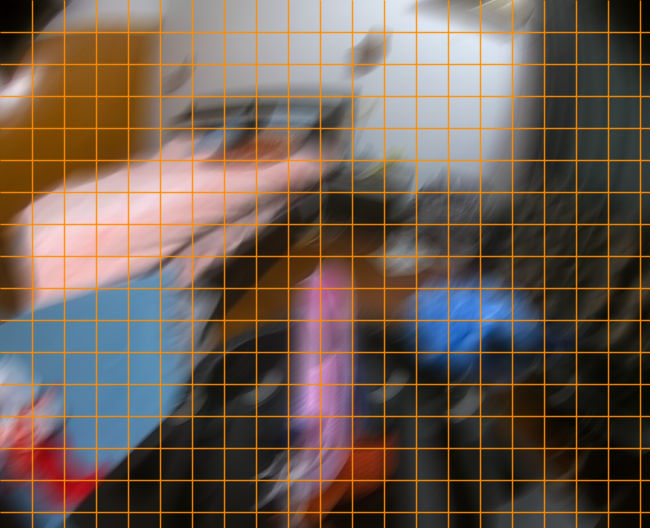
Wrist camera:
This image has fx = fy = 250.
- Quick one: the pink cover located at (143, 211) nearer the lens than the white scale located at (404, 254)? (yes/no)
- Yes
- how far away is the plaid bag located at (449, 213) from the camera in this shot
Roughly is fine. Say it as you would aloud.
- One hundred sixty-one centimetres
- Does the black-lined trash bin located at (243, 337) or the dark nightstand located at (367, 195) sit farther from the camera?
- The dark nightstand
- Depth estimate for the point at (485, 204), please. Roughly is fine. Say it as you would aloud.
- One hundred fifty-six centimetres
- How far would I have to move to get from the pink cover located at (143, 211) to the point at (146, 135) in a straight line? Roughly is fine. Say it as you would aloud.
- Three hundred six centimetres
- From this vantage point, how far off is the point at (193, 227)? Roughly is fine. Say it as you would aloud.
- Seventy-two centimetres
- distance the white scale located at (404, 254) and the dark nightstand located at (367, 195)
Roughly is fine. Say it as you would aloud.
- Forty-eight centimetres
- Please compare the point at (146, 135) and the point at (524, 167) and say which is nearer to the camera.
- The point at (524, 167)
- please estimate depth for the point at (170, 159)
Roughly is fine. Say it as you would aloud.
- One hundred fifty-five centimetres
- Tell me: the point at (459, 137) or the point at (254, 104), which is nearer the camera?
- The point at (459, 137)
